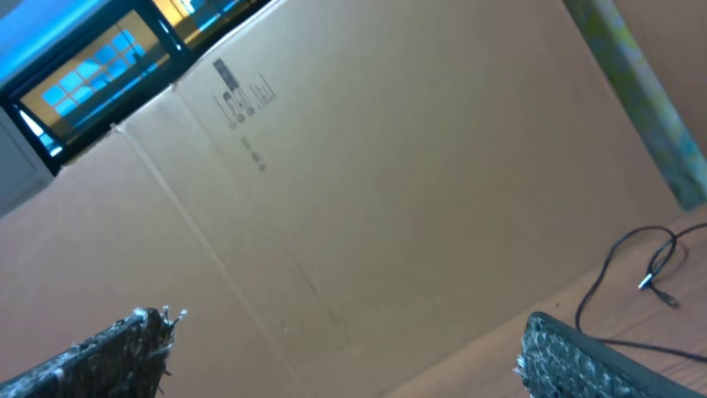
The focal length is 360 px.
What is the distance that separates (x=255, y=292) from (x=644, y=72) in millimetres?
857

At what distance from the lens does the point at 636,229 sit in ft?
2.205

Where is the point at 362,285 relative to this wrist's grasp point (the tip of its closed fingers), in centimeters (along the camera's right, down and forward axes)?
(2.5, 14.1, 62.1)

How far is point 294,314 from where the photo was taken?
0.732 metres

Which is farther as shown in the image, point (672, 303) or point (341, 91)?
point (341, 91)

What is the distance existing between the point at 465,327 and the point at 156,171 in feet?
2.278

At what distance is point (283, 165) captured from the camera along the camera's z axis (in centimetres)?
70.2

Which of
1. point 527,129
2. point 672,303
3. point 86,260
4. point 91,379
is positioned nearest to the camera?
point 91,379

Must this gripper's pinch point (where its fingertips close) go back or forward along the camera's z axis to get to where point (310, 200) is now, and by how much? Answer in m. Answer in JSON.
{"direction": "forward", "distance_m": 0.611}

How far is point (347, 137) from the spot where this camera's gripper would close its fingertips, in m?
0.612

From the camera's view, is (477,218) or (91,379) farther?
(477,218)

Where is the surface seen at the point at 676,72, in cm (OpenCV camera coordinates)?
(55.6, -21.3, 60.6)

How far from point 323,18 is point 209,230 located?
469 mm

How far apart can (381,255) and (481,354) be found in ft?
0.842

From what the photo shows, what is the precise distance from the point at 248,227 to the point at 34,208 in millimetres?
458

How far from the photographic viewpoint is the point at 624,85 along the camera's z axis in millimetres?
675

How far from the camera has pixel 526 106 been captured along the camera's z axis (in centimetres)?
66.1

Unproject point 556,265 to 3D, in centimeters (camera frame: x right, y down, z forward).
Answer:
(39.7, 13.2, 68.7)

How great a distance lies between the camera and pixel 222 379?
756 mm

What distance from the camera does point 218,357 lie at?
752mm

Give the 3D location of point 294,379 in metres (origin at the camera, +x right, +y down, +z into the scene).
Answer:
(-0.117, 0.380, 0.745)

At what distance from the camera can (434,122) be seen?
67.4 centimetres

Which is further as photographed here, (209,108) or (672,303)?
(209,108)

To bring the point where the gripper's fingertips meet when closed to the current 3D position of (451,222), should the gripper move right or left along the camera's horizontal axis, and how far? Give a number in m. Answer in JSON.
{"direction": "right", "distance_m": 0.195}

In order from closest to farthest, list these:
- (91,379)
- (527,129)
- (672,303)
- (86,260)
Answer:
(91,379) → (672,303) → (527,129) → (86,260)

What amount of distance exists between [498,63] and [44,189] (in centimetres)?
94.1

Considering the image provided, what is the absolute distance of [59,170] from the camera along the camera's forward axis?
740 mm
